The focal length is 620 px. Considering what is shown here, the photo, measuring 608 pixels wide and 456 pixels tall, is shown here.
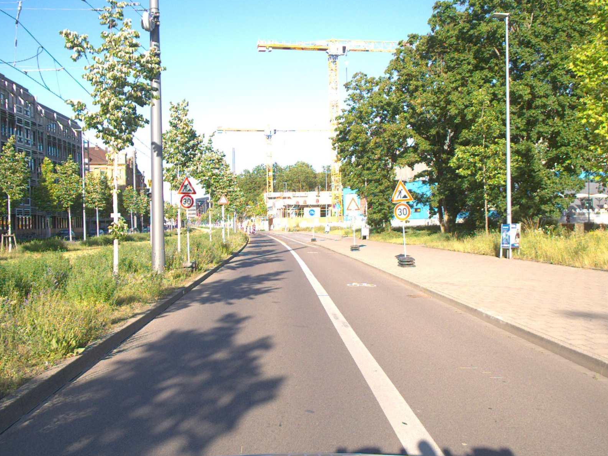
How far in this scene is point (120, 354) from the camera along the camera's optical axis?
7.42 m

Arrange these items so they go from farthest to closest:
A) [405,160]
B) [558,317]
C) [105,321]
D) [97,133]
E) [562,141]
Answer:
[405,160] → [562,141] → [97,133] → [558,317] → [105,321]

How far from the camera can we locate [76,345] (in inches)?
252

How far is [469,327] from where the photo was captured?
9.62 m

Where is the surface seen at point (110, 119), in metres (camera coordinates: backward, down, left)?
(-12.84, -2.17, 4.06)

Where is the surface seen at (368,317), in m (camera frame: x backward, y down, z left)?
(-10.75, 1.47, -1.12)

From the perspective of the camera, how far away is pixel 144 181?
2647 cm

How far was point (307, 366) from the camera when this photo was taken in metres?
6.92

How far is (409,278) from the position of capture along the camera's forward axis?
56.0ft

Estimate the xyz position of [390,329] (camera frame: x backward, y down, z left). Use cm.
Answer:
(-942, 146, -131)

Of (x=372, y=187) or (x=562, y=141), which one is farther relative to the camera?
(x=372, y=187)

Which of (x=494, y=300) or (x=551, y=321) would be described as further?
(x=494, y=300)

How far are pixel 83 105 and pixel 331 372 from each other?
8.62 m

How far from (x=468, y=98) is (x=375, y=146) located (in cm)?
1900

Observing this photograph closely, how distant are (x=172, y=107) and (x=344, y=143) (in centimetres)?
3437

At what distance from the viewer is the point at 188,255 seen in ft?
72.1

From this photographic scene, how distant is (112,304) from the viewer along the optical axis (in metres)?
10.4

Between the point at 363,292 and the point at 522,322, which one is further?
the point at 363,292

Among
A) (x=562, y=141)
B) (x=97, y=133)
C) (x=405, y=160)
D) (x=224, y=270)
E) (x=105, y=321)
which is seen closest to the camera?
(x=105, y=321)

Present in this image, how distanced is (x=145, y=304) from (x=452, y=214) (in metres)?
40.8

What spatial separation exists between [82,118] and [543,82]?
25.9 m

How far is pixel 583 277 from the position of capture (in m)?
15.2

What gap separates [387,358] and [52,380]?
3.69 metres
